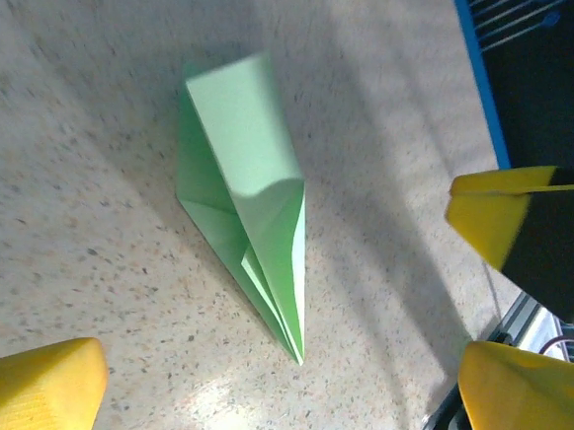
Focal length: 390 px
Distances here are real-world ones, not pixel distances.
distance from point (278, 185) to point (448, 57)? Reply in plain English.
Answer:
The 3D distance between point (278, 185) and point (448, 57) comes to 15.6 in.
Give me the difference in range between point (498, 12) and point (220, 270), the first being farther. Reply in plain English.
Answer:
Depth-wise, point (498, 12) exceeds point (220, 270) by 14.5 in.
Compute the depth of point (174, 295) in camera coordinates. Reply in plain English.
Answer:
The distance between the lens and point (174, 295) is 8.6 in.
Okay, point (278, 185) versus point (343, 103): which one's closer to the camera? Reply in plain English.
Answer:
The nearer to the camera, of point (278, 185) and point (343, 103), is point (278, 185).
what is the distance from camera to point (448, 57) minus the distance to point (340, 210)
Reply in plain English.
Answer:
From the camera, point (448, 57) is more distant than point (340, 210) by 7.8 in.
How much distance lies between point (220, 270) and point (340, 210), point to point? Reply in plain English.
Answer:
Measured in 3D, the distance from point (220, 270) to point (340, 210) is 5.0 in.
